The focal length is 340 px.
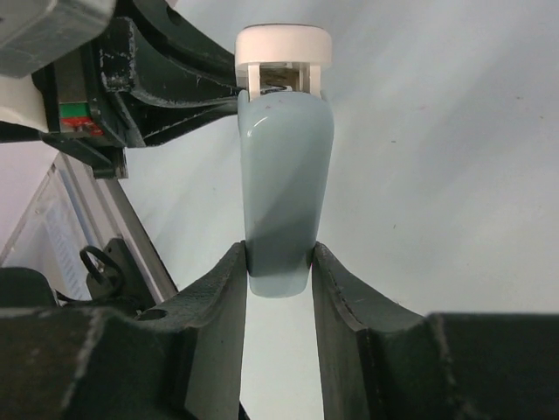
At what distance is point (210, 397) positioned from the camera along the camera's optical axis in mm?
70

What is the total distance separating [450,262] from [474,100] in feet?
0.32

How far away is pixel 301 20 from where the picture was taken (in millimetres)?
284

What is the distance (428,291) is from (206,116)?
0.16 metres

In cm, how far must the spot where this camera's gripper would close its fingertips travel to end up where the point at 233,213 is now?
14.9

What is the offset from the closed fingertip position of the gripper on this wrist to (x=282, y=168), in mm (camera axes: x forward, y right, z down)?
(-41, 1, -31)

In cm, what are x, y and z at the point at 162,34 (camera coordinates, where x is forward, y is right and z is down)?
(13.4, -4.8, -7.0)

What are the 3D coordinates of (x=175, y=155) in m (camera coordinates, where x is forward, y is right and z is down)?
(0.348, -0.110, -0.058)

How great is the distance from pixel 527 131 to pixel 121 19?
20.0 centimetres

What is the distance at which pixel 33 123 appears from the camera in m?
0.11

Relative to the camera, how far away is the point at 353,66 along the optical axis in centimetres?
25.0

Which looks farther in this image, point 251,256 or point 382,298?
point 251,256

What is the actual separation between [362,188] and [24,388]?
0.713 ft

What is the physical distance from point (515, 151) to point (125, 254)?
34.6 centimetres

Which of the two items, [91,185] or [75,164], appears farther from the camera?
[75,164]

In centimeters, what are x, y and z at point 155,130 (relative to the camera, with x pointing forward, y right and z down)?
(18.0, -6.7, -4.3)

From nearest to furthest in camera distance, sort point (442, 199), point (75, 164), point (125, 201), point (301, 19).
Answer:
point (442, 199), point (301, 19), point (125, 201), point (75, 164)

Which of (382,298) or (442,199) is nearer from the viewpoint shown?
(382,298)

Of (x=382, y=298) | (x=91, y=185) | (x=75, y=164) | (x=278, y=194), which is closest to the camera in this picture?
(x=382, y=298)

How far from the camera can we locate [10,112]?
103 mm

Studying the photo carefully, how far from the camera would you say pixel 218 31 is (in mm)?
342

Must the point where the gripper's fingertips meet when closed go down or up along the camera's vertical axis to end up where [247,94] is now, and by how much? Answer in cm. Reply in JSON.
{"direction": "up", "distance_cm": 5.5}

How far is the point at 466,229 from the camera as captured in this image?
192mm

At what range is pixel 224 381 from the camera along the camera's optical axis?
79mm

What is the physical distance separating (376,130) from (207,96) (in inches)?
4.80

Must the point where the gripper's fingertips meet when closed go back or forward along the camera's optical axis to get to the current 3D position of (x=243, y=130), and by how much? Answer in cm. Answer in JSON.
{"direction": "back", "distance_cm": 4.6}

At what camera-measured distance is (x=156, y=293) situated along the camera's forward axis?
32.2 cm
